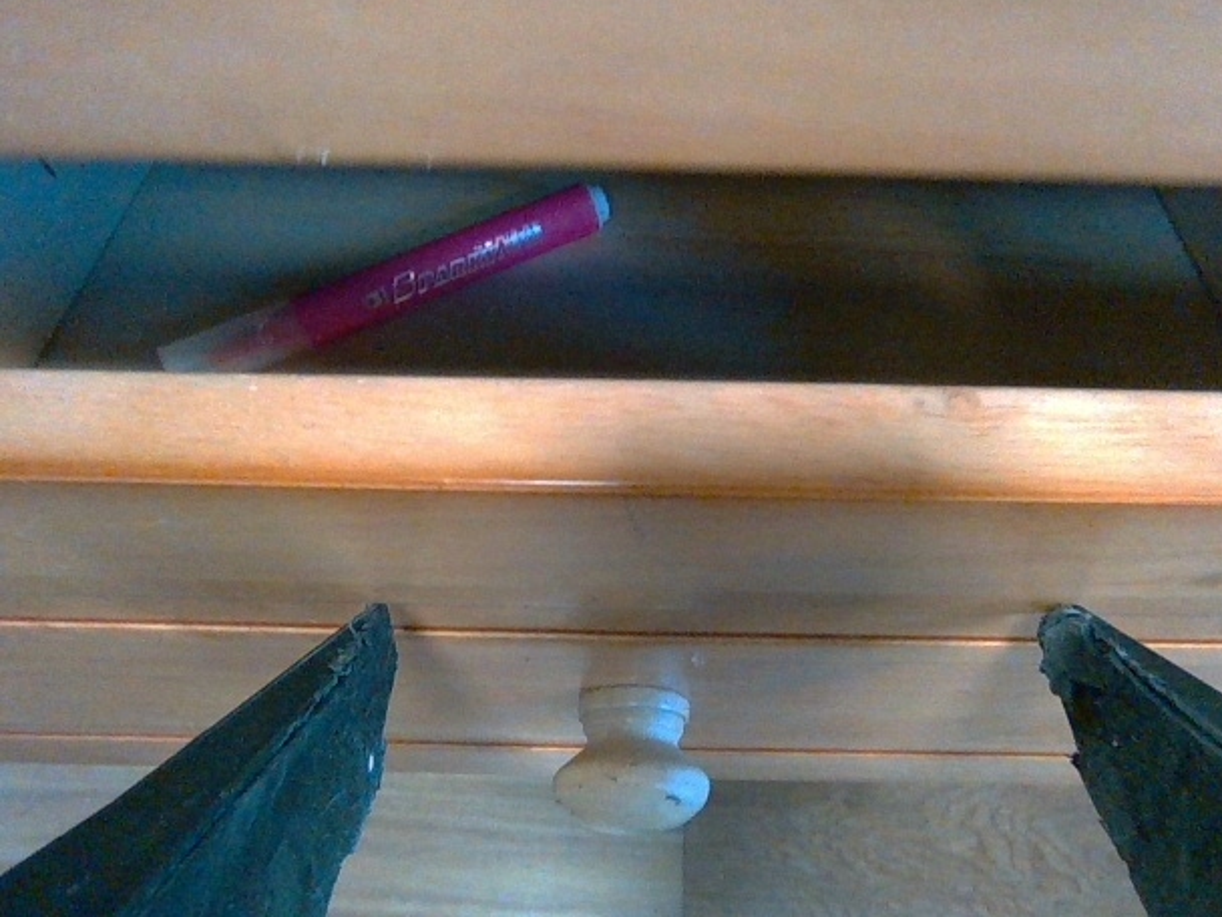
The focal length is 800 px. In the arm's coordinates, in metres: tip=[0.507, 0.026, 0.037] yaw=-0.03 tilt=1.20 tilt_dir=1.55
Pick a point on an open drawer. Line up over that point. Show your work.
Open drawer: pixel (644, 437)
Spot straight below the gripper: (707, 623)
Offset right in the picture: about -0.007 m
Offset up in the picture: about 0.003 m
Picture right, in the arm's axes = (cos(yaw), sin(yaw)) = (cos(-0.03), sin(-0.03)) = (1.000, -0.030)
Picture up, in the arm's axes = (-sin(yaw), cos(yaw)) = (0.030, 1.000)
Move = offset right * picture right + offset up * picture up = -0.007 * (1.000, -0.030) + 0.003 * (0.030, 1.000) = (-0.007, 0.003) m
Target = tip + move = (0.507, 0.026) + (-0.007, 0.003) = (0.500, 0.029) m
Distance to move = sqrt((-0.007)^2 + 0.003^2) = 0.008 m
Lined up already (within 0.02 m)? 0.008 < 0.02, so yes
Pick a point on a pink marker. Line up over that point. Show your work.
Pink marker: pixel (392, 280)
Spot straight below the gripper: (707, 623)
Offset right in the picture: about -0.078 m
Offset up in the picture: about 0.124 m
Picture right, in the arm's axes = (cos(yaw), sin(yaw)) = (cos(-0.03), sin(-0.03)) = (1.000, -0.030)
Picture up, in the arm's axes = (-sin(yaw), cos(yaw)) = (0.030, 1.000)
Move = offset right * picture right + offset up * picture up = -0.078 * (1.000, -0.030) + 0.124 * (0.030, 1.000) = (-0.074, 0.126) m
Target = tip + move = (0.507, 0.026) + (-0.074, 0.126) = (0.433, 0.152) m
Distance to move = sqrt((-0.074)^2 + 0.126^2) = 0.146 m
Lined up already (within 0.02 m)? 0.146 >= 0.02, so no
